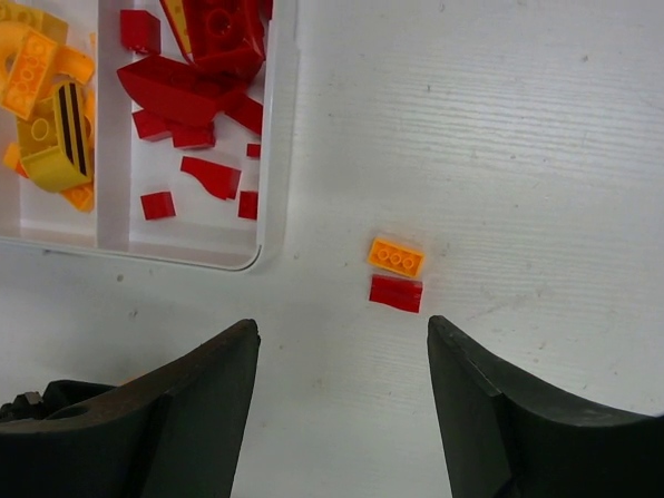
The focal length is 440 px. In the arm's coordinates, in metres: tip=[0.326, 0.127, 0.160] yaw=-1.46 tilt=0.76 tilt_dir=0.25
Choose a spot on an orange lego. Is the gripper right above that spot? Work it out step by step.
Orange lego: at (391, 256)
Going straight down, the gripper lands at: (377, 276)
Error right in the picture ≈ 0.009 m
Error up in the picture ≈ 0.013 m
Picture right, in the arm's axes = (cos(yaw), sin(yaw)) = (cos(-1.46), sin(-1.46)) = (0.111, -0.994)
Picture up, in the arm's axes = (-sin(yaw), cos(yaw)) = (0.994, 0.111)
Move = error right × picture right + error up × picture up = 0.009 × (0.111, -0.994) + 0.013 × (0.994, 0.111) = (0.014, -0.008) m
New position = tip + move = (0.326, 0.127) + (0.014, -0.008) = (0.340, 0.119) m
Length of the move = √(0.014² + (-0.008)²) = 0.016 m
Lined up (within 0.02 m)? 0.016 < 0.02, so yes
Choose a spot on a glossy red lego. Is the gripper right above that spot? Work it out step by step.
Glossy red lego: at (220, 178)
Going straight down, the gripper lands at: (377, 276)
Error right in the picture ≈ -0.092 m
Error up in the picture ≈ 0.062 m
Picture right, in the arm's axes = (cos(yaw), sin(yaw)) = (cos(-1.46), sin(-1.46)) = (0.111, -0.994)
Picture up, in the arm's axes = (-sin(yaw), cos(yaw)) = (0.994, 0.111)
Move = error right × picture right + error up × picture up = -0.092 × (0.111, -0.994) + 0.062 × (0.994, 0.111) = (0.051, 0.098) m
New position = tip + move = (0.326, 0.127) + (0.051, 0.098) = (0.377, 0.225) m
Length of the move = √(0.051² + 0.098²) = 0.110 m
Lined up (within 0.02 m)? 0.110 ≥ 0.02, so no
